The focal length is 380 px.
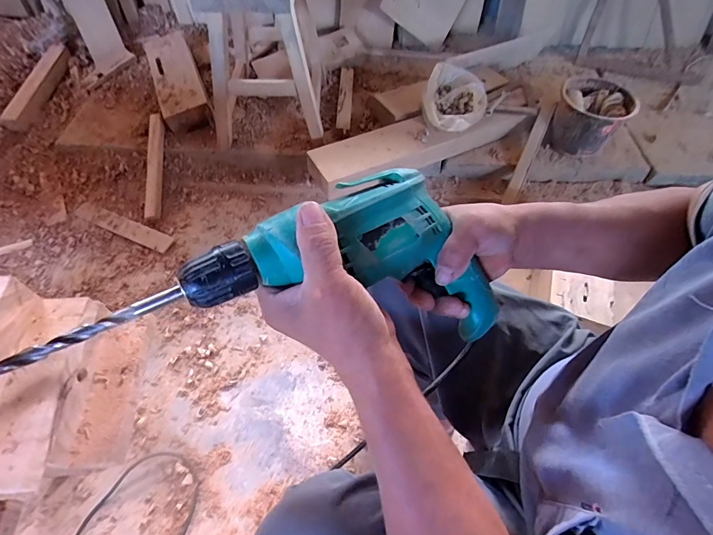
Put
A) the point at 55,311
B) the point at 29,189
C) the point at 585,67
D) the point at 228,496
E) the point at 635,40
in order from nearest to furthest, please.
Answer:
1. the point at 55,311
2. the point at 228,496
3. the point at 29,189
4. the point at 585,67
5. the point at 635,40

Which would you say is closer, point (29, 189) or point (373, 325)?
point (373, 325)

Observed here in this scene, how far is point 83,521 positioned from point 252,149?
104.3 centimetres

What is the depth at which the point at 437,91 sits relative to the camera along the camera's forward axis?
115.4 cm

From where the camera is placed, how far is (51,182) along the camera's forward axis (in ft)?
4.052

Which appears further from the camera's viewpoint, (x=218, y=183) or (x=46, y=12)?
(x=46, y=12)

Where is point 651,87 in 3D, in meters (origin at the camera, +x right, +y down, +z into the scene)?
(1.069, -0.652, 1.377)

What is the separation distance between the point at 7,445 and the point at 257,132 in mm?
1230

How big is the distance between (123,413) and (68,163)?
52.33 inches

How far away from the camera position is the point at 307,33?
1.213 meters

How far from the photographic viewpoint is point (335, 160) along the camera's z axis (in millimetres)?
1144

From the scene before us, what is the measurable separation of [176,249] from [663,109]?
172.0cm

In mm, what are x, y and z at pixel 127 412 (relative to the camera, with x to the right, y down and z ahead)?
(-173, 109, 286)

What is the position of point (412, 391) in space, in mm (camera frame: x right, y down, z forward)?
(42, 93, 284)

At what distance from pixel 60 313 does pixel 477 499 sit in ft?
1.077

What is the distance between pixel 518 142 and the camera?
123.6 cm

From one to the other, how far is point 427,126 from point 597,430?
41.04 inches

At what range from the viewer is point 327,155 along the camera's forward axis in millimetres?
1146

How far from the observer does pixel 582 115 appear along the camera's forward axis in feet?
3.517

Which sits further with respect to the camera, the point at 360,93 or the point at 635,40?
the point at 635,40

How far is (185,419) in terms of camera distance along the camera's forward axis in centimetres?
87.7

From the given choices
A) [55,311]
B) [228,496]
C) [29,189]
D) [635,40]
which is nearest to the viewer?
[55,311]

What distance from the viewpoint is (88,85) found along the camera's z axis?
1430mm
